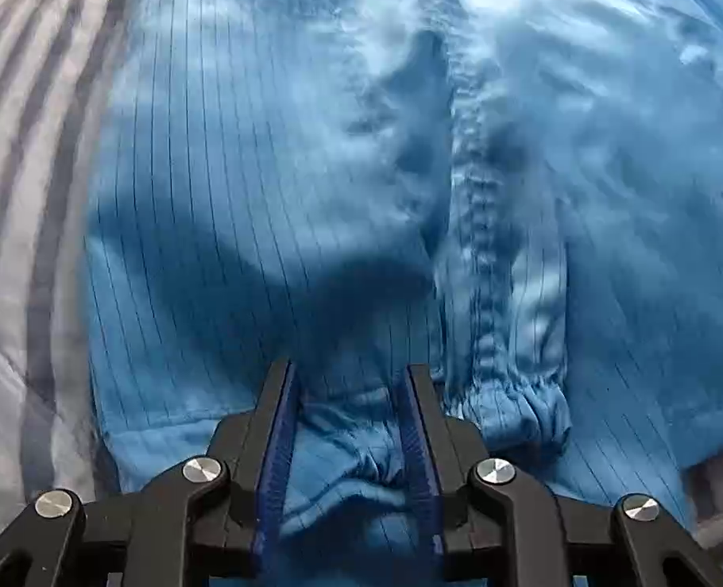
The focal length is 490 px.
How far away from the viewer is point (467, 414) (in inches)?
5.00

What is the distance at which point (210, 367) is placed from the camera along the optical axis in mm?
121

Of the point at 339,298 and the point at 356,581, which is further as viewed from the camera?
the point at 339,298

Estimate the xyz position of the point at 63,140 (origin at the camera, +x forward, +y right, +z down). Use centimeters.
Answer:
(14.7, -10.8, -5.4)

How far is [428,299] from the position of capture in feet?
0.46

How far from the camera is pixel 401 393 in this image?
0.12m

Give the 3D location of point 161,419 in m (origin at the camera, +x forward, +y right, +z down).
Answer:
(0.112, -0.049, 0.032)

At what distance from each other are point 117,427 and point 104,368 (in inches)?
0.61

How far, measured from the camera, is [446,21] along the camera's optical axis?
0.19m

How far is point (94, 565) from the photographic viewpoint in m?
0.07

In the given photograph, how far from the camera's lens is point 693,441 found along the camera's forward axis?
13.2 centimetres

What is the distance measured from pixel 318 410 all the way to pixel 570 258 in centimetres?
9.5

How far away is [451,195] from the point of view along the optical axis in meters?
0.15

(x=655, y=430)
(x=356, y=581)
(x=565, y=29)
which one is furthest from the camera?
(x=565, y=29)

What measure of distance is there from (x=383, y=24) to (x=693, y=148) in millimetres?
162

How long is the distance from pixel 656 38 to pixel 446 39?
0.517ft

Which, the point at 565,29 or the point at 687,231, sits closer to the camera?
the point at 687,231

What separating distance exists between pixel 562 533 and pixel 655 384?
9.8 cm

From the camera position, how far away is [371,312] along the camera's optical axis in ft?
0.44

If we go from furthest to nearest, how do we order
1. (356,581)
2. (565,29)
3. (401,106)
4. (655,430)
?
(565,29) → (401,106) → (655,430) → (356,581)

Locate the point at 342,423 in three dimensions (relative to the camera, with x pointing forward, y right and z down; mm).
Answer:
(123, -5, 34)

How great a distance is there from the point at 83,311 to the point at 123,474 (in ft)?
0.16
